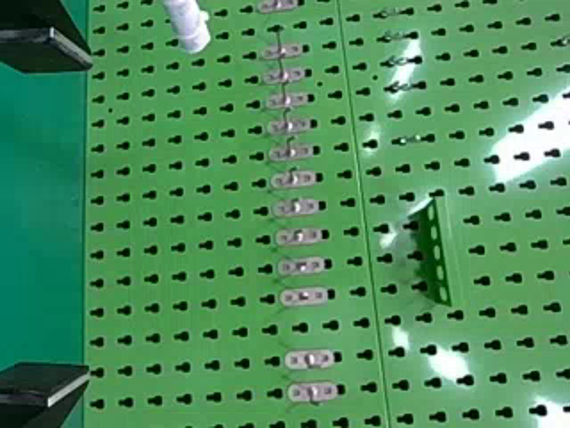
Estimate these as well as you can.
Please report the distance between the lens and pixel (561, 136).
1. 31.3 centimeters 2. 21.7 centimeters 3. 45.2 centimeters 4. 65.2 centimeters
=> 4
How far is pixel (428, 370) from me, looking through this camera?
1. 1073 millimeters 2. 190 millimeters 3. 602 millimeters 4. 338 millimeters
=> 3
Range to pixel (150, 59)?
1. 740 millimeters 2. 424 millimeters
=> 1
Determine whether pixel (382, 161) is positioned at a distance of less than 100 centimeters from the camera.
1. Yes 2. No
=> 1
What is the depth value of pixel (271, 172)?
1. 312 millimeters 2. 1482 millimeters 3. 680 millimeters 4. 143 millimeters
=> 3
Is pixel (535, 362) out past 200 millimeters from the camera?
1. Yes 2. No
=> 1
